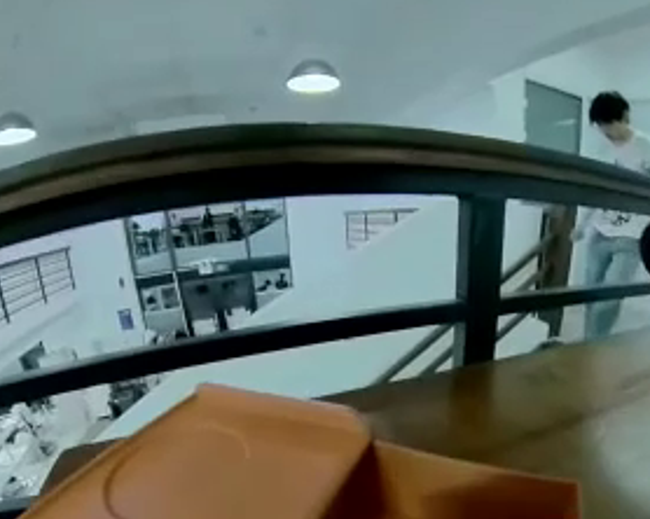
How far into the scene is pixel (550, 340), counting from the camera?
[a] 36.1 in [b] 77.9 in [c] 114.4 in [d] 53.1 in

b

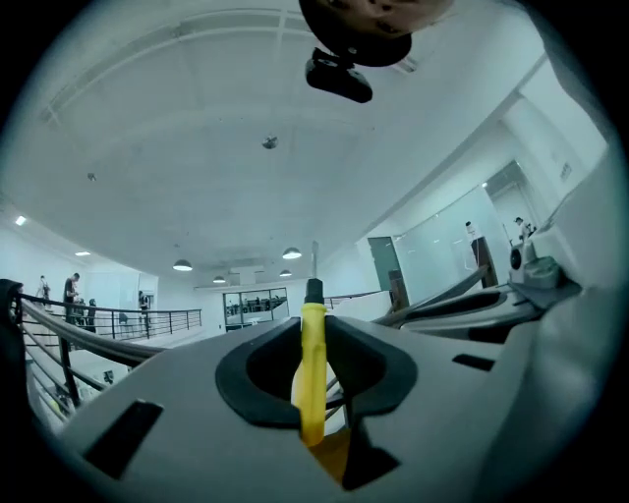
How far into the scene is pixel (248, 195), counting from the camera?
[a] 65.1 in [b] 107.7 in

b

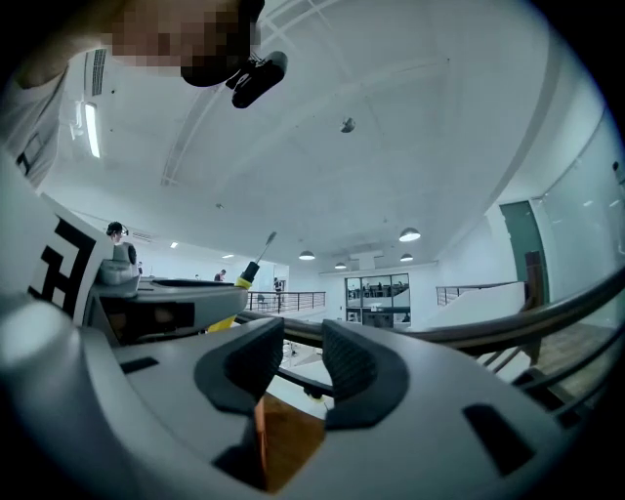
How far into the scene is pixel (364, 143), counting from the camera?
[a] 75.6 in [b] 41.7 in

a

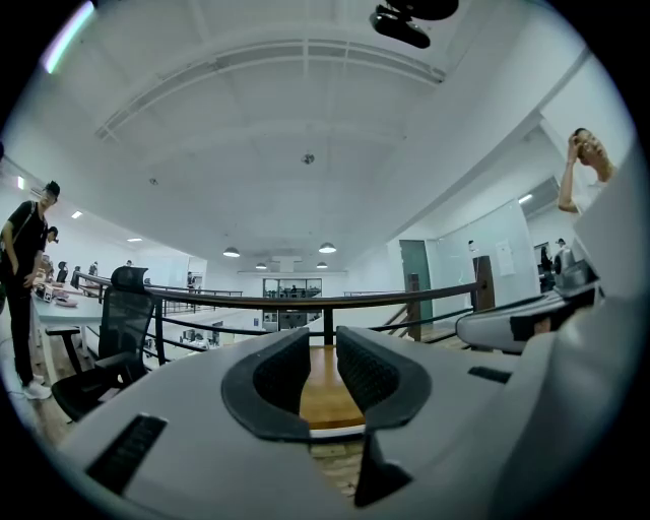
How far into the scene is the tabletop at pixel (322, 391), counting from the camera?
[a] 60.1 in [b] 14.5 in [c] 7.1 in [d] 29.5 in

b

